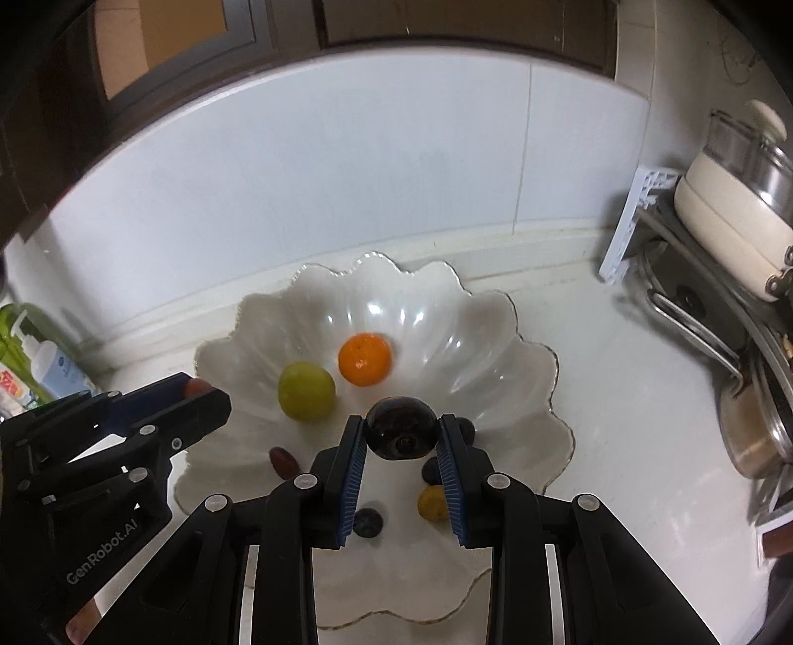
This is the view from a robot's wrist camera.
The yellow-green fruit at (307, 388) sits 21.9 centimetres from the camera.
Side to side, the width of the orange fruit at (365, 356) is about 4.4 centimetres.
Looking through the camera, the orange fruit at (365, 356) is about 24.3 centimetres away.
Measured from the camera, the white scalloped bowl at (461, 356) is 25.3 centimetres away.
